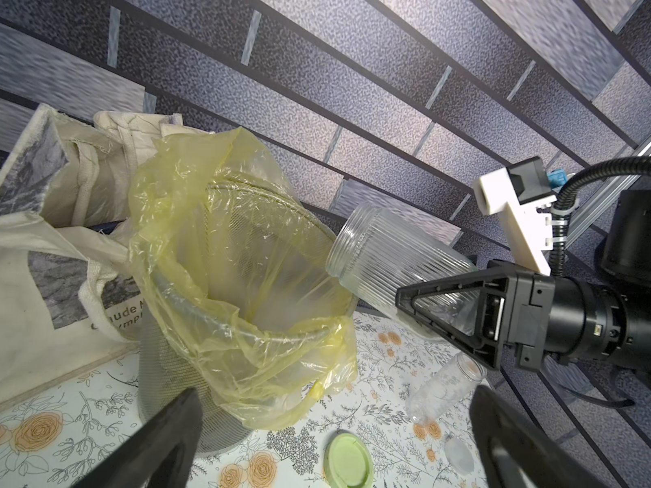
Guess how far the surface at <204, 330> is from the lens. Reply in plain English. The camera is 205 millimetres from the surface at <204, 330>.
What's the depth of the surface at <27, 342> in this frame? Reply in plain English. I'd say 308 millimetres.
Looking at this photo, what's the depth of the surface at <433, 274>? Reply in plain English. Depth: 233 millimetres.
